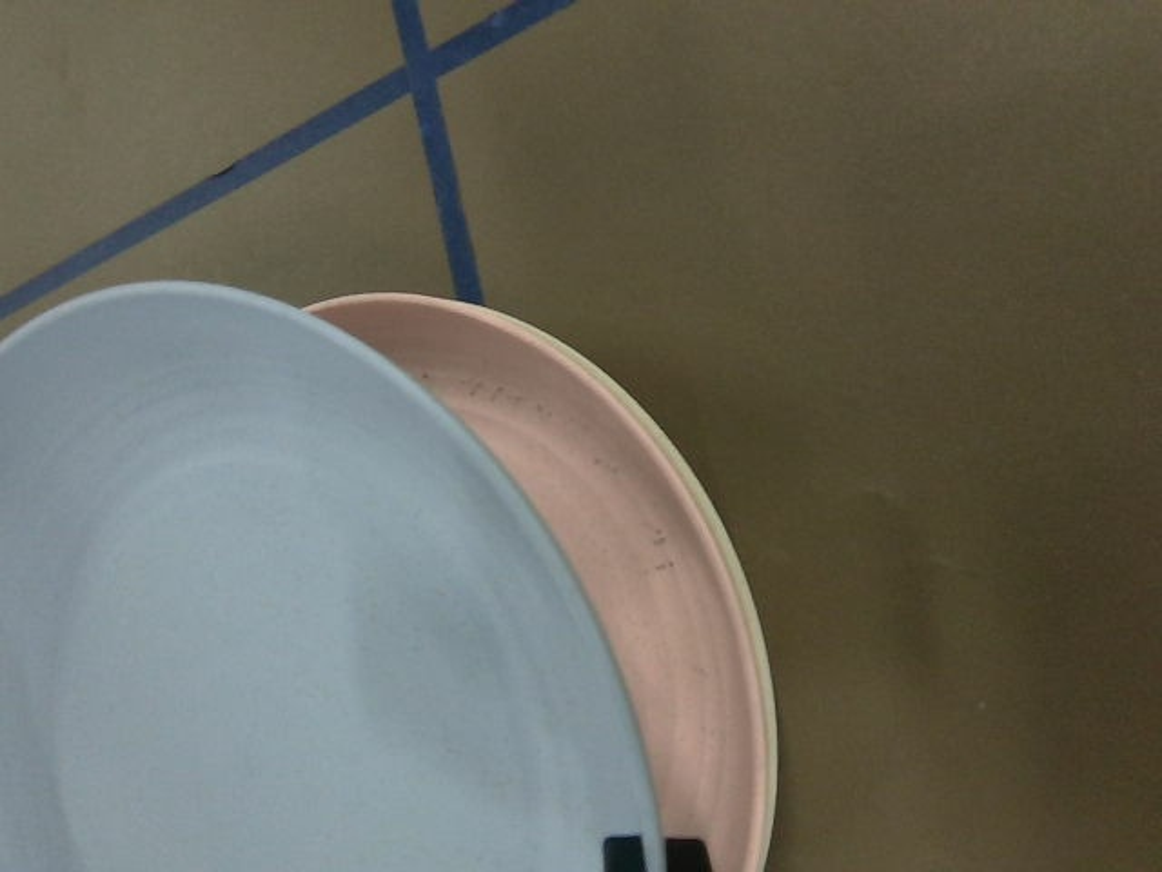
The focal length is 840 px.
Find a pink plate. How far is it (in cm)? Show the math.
Position in the image: (614, 491)
Opposite edges: (437, 297), (775, 795)
Span in pixels = sqrt((775 - 437)^2 + (795 - 297)^2) = 602 px
Actual span ≈ 15.5 cm
Distance from the camera = focal length * actual span / span in pixels = 840 * 15.5 / 602 = 21.6 cm
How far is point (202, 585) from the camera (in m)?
0.197
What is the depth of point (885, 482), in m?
0.213
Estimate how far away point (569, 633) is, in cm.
16.0
